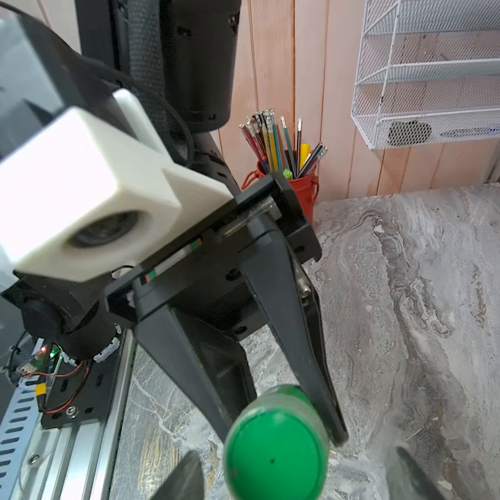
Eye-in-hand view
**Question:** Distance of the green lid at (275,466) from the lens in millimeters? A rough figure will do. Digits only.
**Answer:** 95

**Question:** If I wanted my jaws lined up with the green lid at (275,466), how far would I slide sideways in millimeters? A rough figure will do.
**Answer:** left 7

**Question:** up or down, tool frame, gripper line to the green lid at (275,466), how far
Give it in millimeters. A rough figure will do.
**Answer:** up 1

